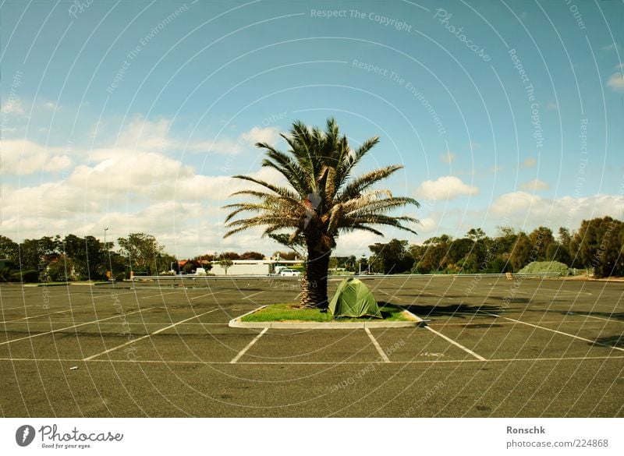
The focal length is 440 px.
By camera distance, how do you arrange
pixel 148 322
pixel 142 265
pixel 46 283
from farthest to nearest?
pixel 142 265, pixel 46 283, pixel 148 322

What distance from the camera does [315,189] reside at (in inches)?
736

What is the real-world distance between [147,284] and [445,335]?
4068 centimetres

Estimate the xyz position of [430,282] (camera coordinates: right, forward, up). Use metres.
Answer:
(13.63, 50.44, -6.30)

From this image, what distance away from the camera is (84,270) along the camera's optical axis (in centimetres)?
5478

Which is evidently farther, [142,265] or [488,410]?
[142,265]

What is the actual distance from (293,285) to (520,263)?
48781 millimetres

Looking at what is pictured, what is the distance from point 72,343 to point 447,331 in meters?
11.3

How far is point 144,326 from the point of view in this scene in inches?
630

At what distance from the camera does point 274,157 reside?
18.9 m

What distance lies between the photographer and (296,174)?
744 inches

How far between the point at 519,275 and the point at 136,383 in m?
61.9

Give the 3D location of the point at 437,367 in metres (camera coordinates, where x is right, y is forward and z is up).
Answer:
(2.66, 9.22, -2.94)

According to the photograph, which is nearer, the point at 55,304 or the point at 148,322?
the point at 148,322

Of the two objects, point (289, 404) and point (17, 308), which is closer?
point (289, 404)

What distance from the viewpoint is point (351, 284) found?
55.6 ft

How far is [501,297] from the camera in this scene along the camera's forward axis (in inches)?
1137

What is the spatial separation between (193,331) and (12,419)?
928cm

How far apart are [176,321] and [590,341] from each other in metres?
14.2

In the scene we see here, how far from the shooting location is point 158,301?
2675 centimetres

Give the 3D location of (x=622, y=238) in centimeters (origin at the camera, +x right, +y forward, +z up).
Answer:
(3598, 5062, -126)

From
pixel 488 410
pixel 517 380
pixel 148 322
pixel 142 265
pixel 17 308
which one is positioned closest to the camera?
pixel 488 410

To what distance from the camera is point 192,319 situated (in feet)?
59.6
